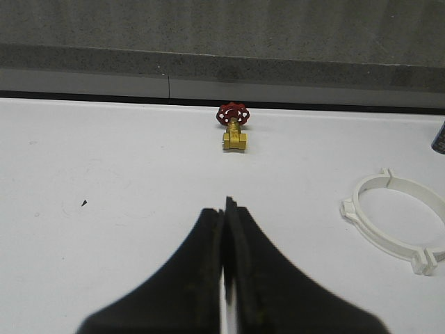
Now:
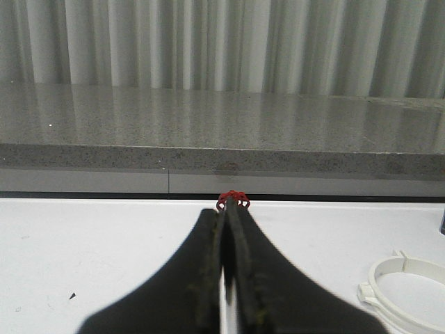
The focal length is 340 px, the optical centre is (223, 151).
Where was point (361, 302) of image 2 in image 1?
[343, 216]
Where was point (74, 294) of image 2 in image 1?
[85, 201]
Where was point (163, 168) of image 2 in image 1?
[163, 74]
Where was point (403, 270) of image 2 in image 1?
[387, 186]
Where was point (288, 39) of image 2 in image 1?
out of view
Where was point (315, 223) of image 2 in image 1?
[311, 135]
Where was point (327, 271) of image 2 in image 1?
[315, 185]
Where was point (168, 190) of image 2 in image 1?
[169, 95]
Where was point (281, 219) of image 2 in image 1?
[279, 130]
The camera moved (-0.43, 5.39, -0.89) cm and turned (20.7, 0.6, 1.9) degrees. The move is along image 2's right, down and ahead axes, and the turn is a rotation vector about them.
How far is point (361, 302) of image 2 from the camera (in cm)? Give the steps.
In image 1: (343, 216)
Lens distortion: small
With the camera's turn undone = (343, 216) rotated by (-20.7, -0.6, -1.9) degrees = (361, 354)
Disparity in y = 354 - 302 = 52 px
Pixels from centre = 354 - 151 = 203 px
Depth = (focal length * move down - pixels from centre * move ahead) / disparity = (340 * 5.39 - 203 * (-0.89)) / 52 = (1832.6 - (-180.67)) / 52 = 2013.27 / 52 = 38.7 cm
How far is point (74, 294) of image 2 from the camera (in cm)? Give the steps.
In image 1: (85, 201)
Lens distortion: small
With the camera's turn undone = (85, 201) rotated by (-20.7, -0.6, -1.9) degrees = (66, 346)
Disparity in y = 346 - 294 = 52 px
Pixels from centre = 346 - 151 = 195 px
Depth = (focal length * move down - pixels from centre * move ahead) / disparity = (340 * 5.39 - 195 * (-0.89)) / 52 = (1832.6 - (-173.55)) / 52 = 2006.15 / 52 = 38.6 cm
